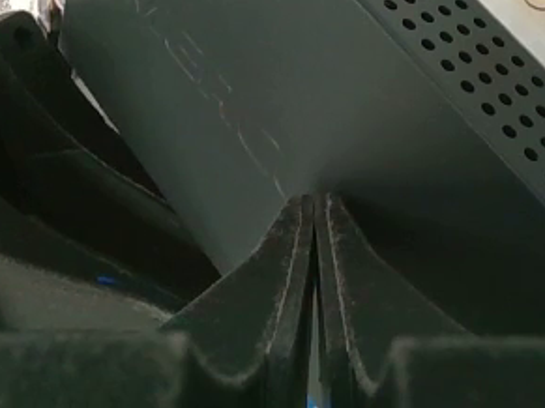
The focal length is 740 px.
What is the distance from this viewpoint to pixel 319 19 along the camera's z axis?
0.13m

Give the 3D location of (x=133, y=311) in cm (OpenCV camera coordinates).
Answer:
(-3.3, 2.6, 18.5)

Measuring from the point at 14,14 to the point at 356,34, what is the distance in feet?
0.42

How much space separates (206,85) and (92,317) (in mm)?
65

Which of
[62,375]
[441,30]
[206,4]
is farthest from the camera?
[206,4]

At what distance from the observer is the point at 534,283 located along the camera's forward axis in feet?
0.38

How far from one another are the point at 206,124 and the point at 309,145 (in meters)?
0.04

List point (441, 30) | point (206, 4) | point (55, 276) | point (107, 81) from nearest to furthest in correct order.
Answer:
point (441, 30), point (206, 4), point (55, 276), point (107, 81)

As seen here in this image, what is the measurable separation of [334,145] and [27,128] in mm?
105

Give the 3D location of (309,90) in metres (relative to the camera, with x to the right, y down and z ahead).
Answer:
(0.007, -0.021, 0.137)

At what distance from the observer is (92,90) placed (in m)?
0.21

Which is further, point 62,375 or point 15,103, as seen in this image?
point 15,103

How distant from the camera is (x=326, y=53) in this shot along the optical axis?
0.13 m

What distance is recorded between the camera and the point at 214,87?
6.35 inches

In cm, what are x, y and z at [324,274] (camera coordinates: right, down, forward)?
(0.7, 0.9, 10.3)

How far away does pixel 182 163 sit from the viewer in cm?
18.6

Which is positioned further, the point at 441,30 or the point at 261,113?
the point at 261,113

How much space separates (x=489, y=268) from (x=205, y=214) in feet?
0.28

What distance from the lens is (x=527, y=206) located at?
0.11 m

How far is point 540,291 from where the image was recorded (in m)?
0.11

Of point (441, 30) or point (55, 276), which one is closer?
point (441, 30)

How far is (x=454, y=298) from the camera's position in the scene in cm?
12.9

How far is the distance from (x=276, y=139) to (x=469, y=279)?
0.05 metres
